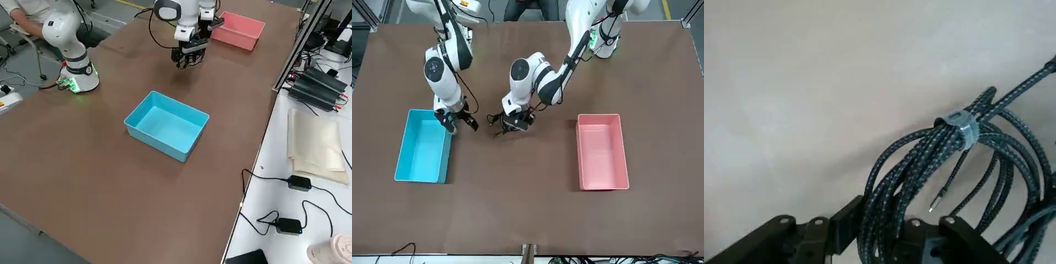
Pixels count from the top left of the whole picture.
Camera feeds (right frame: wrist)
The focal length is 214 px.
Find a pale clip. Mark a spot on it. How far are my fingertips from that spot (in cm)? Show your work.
Where the fingertips would meet: pixel (869, 204), depth ≈ 15.6 cm
Pale clip: pixel (971, 130), depth ≈ 11.1 cm
Ahead = object depth − fingertip depth = 11.1 − 15.6 = -4.5 cm
Right of the fingertips ≈ 5.5 cm
Down from the fingertips ≈ -5.3 cm
Distance = √(ahead² + right² + down²) = √((-4.5)² + 5.5² + (-5.3)²) = 8.9 cm
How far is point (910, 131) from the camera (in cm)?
28.0
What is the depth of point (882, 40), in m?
0.27
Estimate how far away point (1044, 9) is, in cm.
26.0
